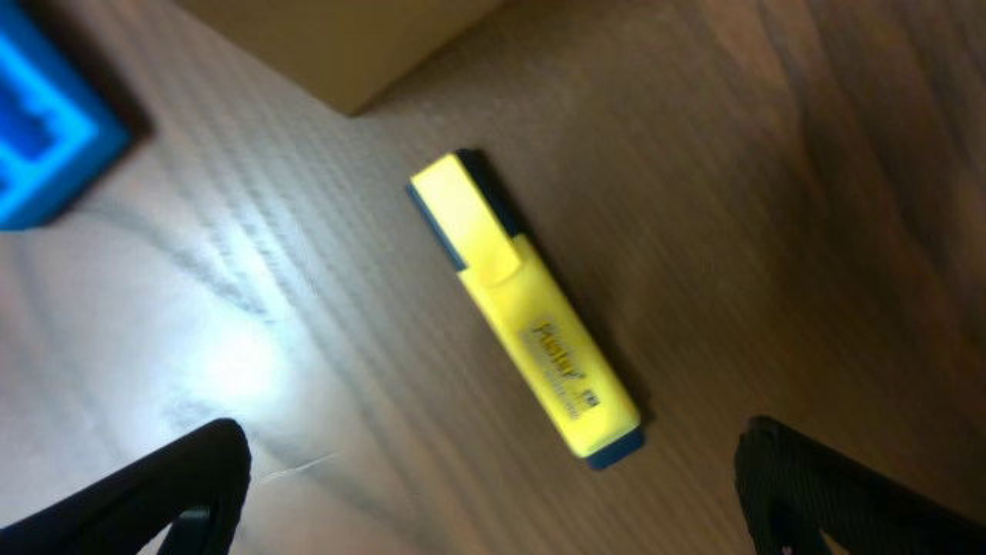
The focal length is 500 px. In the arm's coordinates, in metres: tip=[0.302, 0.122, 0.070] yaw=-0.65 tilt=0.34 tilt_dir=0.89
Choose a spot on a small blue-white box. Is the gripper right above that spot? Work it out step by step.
Small blue-white box: at (63, 133)
Where the gripper would land: (486, 353)
Offset right in the picture: about -0.135 m
Offset up in the picture: about 0.074 m
Picture right, in the arm's axes = (cos(yaw), sin(yaw)) = (cos(-0.65), sin(-0.65)) = (0.796, -0.605)
Picture up, in the arm's axes = (-sin(yaw), cos(yaw)) = (0.605, 0.796)
Move = offset right * picture right + offset up * picture up = -0.135 * (0.796, -0.605) + 0.074 * (0.605, 0.796) = (-0.063, 0.141) m
Target = tip + move = (0.302, 0.122) + (-0.063, 0.141) = (0.239, 0.263) m
Distance to move = sqrt((-0.063)^2 + 0.141^2) = 0.154 m
Lined up (within 0.02 m)? 0.154 >= 0.02, so no
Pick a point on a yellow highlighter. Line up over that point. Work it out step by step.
Yellow highlighter: at (504, 276)
Where the gripper would land: (486, 353)
Offset right in the picture: about 0.005 m
Offset up in the picture: about 0.029 m
Picture right, in the arm's axes = (cos(yaw), sin(yaw)) = (cos(-0.65), sin(-0.65)) = (0.796, -0.605)
Picture up, in the arm's axes = (-sin(yaw), cos(yaw)) = (0.605, 0.796)
Move = offset right * picture right + offset up * picture up = 0.005 * (0.796, -0.605) + 0.029 * (0.605, 0.796) = (0.022, 0.020) m
Target = tip + move = (0.302, 0.122) + (0.022, 0.020) = (0.324, 0.142) m
Distance to move = sqrt(0.022^2 + 0.020^2) = 0.030 m
Lined up to begin with (within 0.02 m)? 0.030 >= 0.02, so no
